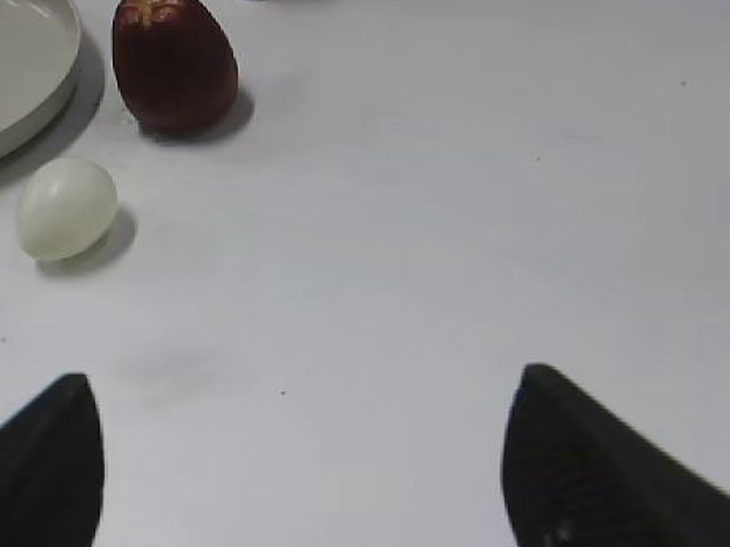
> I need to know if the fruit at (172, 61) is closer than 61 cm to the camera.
Yes.
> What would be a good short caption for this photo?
A gripper reaches over a white table with a few rounded items.
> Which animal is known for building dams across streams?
Beavers are known for building dams across streams.
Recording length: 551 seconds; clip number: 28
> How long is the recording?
551 seconds
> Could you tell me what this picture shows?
It shows a white surface with a dark red, fruit-like object, a pale rounded object and part of a light-coloured round dish, with dark gripper fingers at the bottom corners.
